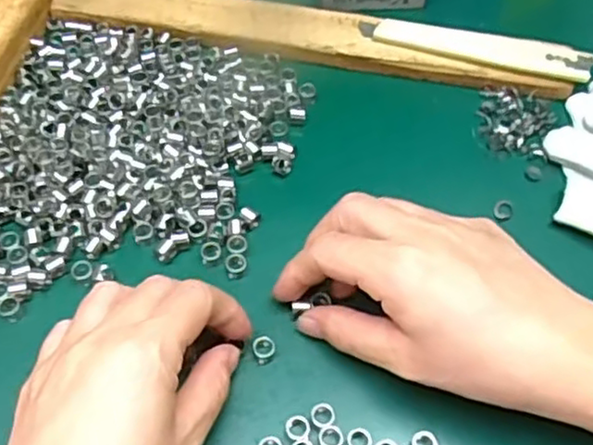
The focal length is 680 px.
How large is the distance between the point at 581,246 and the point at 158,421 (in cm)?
23.0

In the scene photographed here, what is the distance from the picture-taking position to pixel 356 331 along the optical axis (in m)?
0.299

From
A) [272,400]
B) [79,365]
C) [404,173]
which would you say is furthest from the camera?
[404,173]

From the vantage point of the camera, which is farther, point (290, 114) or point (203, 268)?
point (290, 114)

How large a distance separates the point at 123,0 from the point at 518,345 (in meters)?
0.315

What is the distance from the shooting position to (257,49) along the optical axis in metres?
0.419

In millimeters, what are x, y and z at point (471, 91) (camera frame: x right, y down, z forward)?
(104, -78, 408)

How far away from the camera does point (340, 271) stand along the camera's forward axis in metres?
0.288

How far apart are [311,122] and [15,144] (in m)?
0.163

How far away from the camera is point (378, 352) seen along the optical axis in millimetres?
290

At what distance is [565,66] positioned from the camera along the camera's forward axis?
39.3 cm

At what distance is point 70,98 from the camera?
388 mm

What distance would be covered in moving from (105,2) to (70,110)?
8.7 centimetres

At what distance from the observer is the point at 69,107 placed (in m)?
0.384

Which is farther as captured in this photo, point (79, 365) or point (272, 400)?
point (272, 400)

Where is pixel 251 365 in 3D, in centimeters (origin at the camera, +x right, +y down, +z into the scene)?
(-2.1, 6.6, 31.6)

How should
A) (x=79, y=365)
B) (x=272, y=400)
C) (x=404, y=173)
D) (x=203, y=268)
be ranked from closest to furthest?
(x=79, y=365) < (x=272, y=400) < (x=203, y=268) < (x=404, y=173)

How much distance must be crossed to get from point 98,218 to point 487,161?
214 millimetres

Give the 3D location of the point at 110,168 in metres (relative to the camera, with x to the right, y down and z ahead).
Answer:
(-0.099, -0.028, 0.362)

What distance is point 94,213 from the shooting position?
1.150 feet

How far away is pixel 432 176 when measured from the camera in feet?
1.253

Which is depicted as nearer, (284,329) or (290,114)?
(284,329)

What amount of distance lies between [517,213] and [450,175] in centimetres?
4.2
